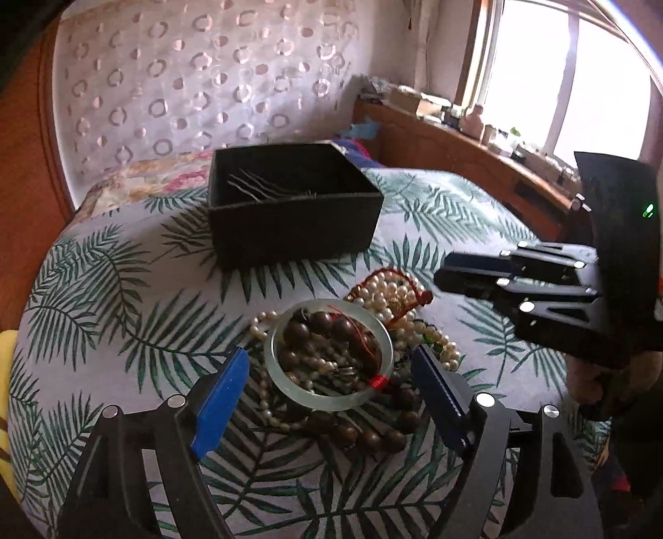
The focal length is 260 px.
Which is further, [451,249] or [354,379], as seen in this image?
[451,249]

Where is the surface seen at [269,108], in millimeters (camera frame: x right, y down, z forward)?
(-470, -1328, 1586)

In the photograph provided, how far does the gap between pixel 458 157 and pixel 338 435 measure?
1533mm

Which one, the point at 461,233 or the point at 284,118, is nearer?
the point at 461,233

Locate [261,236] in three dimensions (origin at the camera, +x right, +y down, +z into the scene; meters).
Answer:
(-0.048, -0.031, 0.171)

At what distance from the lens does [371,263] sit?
21.2cm

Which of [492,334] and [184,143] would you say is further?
[184,143]

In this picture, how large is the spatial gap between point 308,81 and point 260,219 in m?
2.031

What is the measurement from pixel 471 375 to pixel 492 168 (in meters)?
1.333

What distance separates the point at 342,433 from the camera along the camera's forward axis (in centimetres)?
10.9

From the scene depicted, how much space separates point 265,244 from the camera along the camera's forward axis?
177mm

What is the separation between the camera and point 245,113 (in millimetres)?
1535

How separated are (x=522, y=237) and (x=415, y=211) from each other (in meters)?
0.187

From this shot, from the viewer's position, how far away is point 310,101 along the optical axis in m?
1.644

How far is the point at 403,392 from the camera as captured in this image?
0.415 ft

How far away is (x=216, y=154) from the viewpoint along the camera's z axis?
21.3cm

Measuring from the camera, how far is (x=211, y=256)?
19.5cm

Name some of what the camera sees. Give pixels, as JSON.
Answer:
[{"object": "window", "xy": [560, 70]}, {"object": "pale green bangle", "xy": [330, 354]}, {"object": "leaf-print bed cover", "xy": [104, 298]}]
